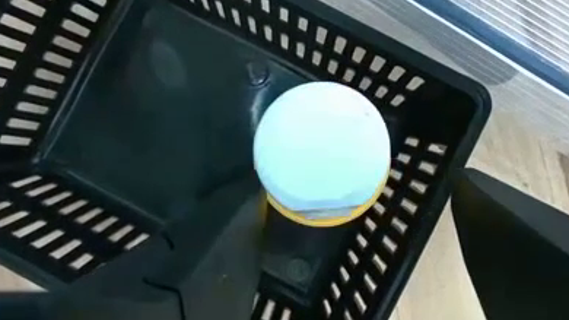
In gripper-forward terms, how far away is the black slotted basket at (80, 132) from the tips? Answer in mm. Depth-wise, along the approach, the black slotted basket at (80, 132) lies in front of the fingers by 82 mm.
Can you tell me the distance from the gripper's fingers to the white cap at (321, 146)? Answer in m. The straight-line distance between the gripper tips and the white cap at (321, 146) is 0.021 m.
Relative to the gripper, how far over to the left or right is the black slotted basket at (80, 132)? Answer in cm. In the left-right direction, the black slotted basket at (80, 132) is displaced from the claw by 11.1 cm left.
